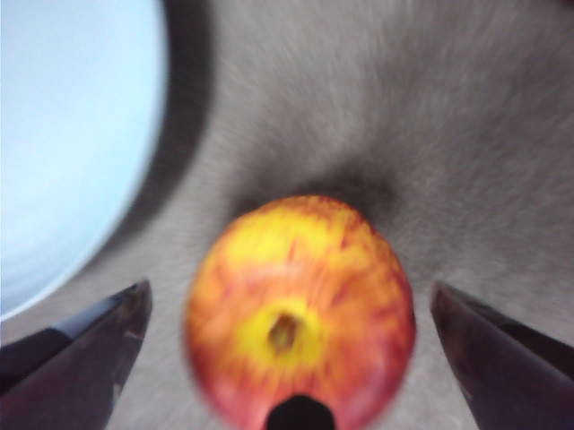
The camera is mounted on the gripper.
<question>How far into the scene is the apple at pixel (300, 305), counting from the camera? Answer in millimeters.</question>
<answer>106 mm</answer>
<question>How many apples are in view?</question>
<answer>There is one apple in view.</answer>
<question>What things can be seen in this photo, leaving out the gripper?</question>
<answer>an apple, a light blue plate, a grey surface</answer>
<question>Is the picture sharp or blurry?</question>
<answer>The picture is blurry, with soft edges throughout.</answer>
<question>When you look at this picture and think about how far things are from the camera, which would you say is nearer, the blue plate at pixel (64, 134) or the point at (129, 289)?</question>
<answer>the point at (129, 289)</answer>
